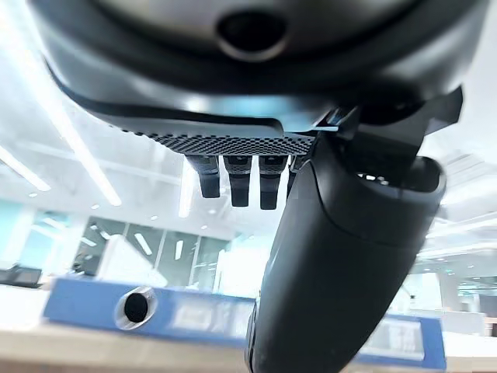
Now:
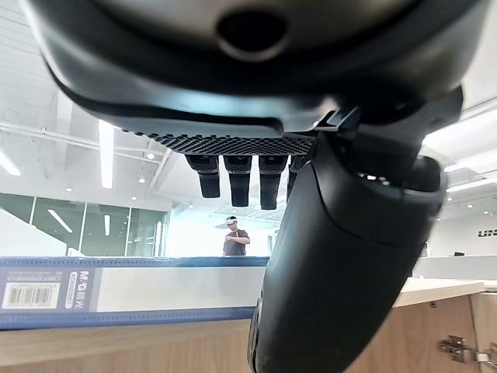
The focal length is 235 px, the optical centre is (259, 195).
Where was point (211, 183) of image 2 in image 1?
on the gripper
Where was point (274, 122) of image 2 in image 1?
on the gripper
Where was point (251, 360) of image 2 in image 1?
on the gripper
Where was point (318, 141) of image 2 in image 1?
on the gripper
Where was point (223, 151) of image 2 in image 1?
on the gripper
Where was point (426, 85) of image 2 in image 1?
on the gripper
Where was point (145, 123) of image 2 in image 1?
on the gripper
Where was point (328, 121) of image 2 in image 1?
on the gripper
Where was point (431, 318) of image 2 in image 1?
out of view
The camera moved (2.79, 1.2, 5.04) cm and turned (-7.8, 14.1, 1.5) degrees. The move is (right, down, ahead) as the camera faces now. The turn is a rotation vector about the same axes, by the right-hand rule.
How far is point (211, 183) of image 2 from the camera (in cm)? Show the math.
Same point in image 1: it moves with the camera, so can't triangulate
Estimated depth ≈ 15.0 cm
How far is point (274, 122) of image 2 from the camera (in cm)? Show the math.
Same point in image 1: it moves with the camera, so can't triangulate
Estimated depth ≈ 6.1 cm
